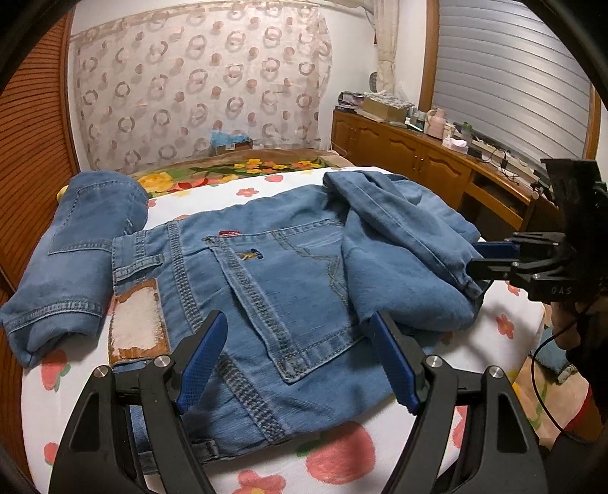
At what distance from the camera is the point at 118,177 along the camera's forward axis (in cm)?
26.6

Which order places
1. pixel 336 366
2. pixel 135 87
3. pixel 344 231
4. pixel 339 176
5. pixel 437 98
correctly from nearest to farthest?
pixel 336 366 < pixel 344 231 < pixel 339 176 < pixel 135 87 < pixel 437 98

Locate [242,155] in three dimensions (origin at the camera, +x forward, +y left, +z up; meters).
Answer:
(1.289, 0.332, 0.603)

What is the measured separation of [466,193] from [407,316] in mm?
1365

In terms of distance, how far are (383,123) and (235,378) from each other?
73.91 inches

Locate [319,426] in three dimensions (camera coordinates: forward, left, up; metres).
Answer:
(0.107, -0.012, -0.095)

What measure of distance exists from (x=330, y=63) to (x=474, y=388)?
239.3 centimetres

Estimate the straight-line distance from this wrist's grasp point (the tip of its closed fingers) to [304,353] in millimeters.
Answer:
25

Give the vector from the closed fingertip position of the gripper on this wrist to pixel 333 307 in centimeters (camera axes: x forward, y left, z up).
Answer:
(3.4, -2.6, -0.1)

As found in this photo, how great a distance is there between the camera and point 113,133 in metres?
1.262

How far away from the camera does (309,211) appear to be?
27.7 centimetres

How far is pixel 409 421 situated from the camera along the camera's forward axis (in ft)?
0.428

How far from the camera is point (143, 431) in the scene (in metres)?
0.084

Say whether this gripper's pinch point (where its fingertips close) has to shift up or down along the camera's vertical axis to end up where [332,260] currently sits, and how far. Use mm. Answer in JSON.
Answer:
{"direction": "up", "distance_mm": 32}

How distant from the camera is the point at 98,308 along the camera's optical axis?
0.512ft

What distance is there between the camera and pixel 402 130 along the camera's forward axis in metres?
1.372

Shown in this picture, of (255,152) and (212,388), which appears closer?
(212,388)

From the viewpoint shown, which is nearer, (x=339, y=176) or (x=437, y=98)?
(x=339, y=176)

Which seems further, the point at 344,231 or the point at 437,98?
the point at 437,98

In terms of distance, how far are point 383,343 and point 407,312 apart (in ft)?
0.182

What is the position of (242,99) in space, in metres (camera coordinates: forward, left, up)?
(1.606, 0.460, 1.310)

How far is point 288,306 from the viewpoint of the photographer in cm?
15.9

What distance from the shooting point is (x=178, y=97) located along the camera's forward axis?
1.367m

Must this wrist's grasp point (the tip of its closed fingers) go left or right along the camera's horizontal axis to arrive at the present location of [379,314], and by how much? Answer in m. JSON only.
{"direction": "right", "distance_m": 0.039}

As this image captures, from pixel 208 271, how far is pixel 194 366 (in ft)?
0.369

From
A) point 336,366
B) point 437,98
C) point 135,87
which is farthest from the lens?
point 437,98

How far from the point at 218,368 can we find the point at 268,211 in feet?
0.610
